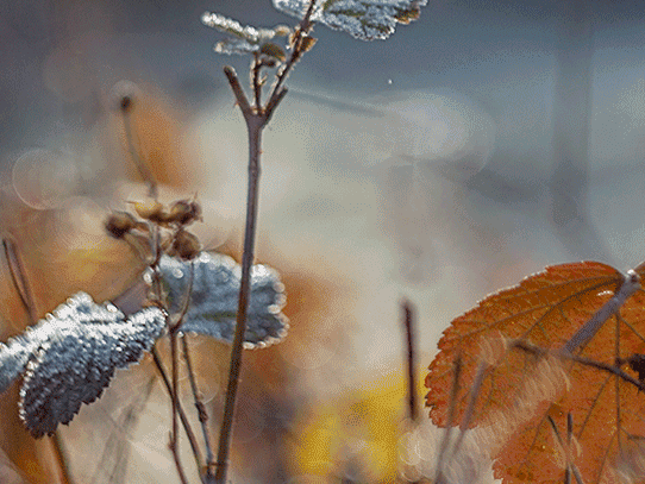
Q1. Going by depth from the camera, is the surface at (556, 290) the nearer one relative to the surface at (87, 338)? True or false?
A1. false

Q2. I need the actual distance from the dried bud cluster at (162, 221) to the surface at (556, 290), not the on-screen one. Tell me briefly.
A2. It comes to 92 mm.

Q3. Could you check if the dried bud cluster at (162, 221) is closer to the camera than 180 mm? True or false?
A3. false

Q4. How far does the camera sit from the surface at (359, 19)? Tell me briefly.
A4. The camera is 246 mm from the surface at (359, 19).

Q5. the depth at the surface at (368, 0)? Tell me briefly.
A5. Depth: 254 mm.

